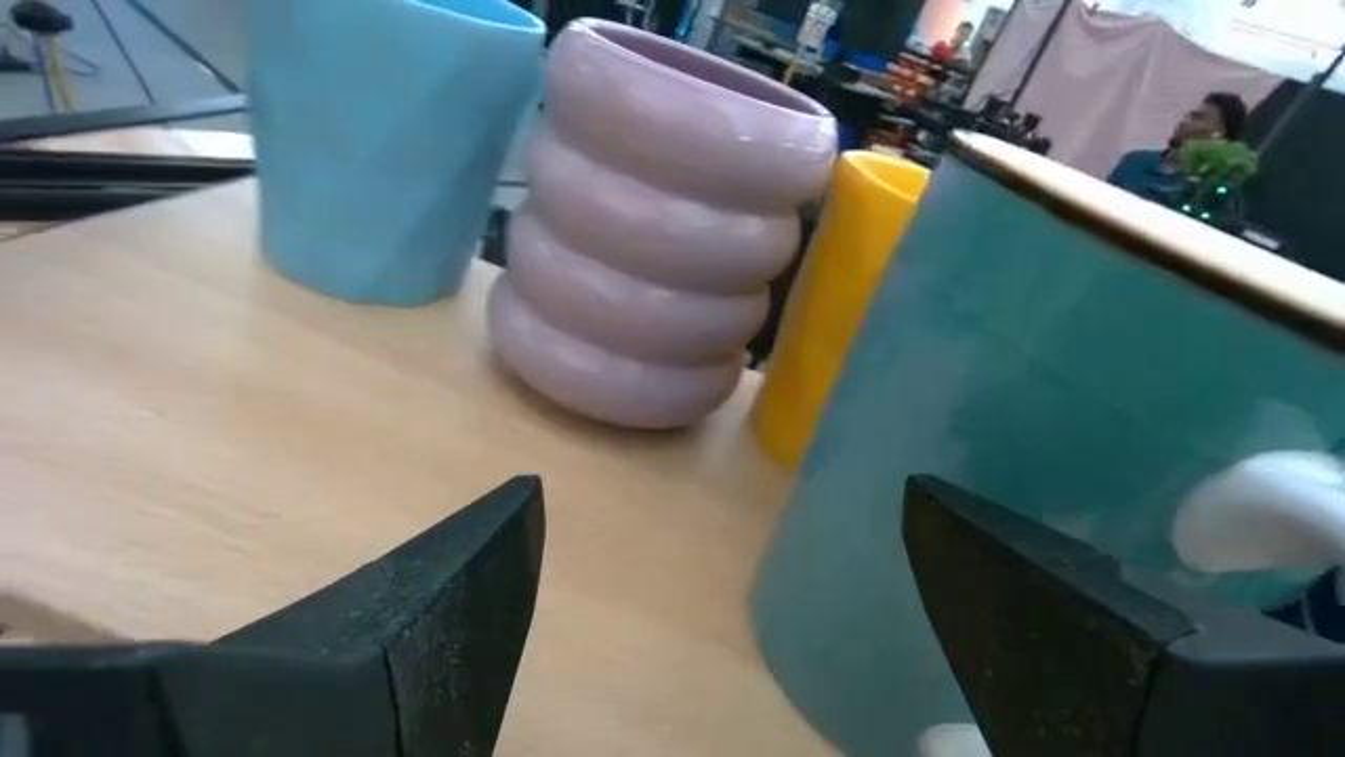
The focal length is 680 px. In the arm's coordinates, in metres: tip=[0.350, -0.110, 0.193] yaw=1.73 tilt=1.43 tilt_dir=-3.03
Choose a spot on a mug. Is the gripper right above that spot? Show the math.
Mug: pixel (1095, 348)
Going straight down, the gripper lands at: (626, 730)
Offset right in the picture ≈ 0.042 m
Offset up in the picture ≈ 0.000 m
Picture right, in the arm's axes = (cos(yaw), sin(yaw)) = (cos(1.73), sin(1.73)) = (-0.159, 0.987)
Picture up, in the arm's axes = (-sin(yaw), cos(yaw)) = (-0.987, -0.159)
Move = offset right * picture right + offset up * picture up = 0.042 * (-0.159, 0.987) + 0.000 * (-0.987, -0.159) = (-0.007, 0.041) m
Target = tip + move = (0.350, -0.110) + (-0.007, 0.041) = (0.343, -0.069) m
Distance to move = sqrt((-0.007)^2 + 0.041^2) = 0.042 m
Lined up (within 0.02 m)? 0.042 >= 0.02, so no
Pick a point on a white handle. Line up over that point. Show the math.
White handle: pixel (1257, 522)
Going straight down, the gripper lands at: (626, 730)
Offset right in the picture ≈ 0.062 m
Offset up in the picture ≈ -0.018 m, ignoring height (the point only appears above the landing spot because of the viewpoint)
Picture right, in the arm's axes = (cos(yaw), sin(yaw)) = (cos(1.73), sin(1.73)) = (-0.159, 0.987)
Picture up, in the arm's axes = (-sin(yaw), cos(yaw)) = (-0.987, -0.159)
Move = offset right * picture right + offset up * picture up = 0.062 * (-0.159, 0.987) + (-0.018) * (-0.987, -0.159) = (0.008, 0.064) m
Target = tip + move = (0.350, -0.110) + (0.008, 0.064) = (0.358, -0.046) m
Distance to move = sqrt(0.008^2 + 0.064^2) = 0.064 m
Lined up before the move (within 0.02 m)? 0.064 >= 0.02, so no
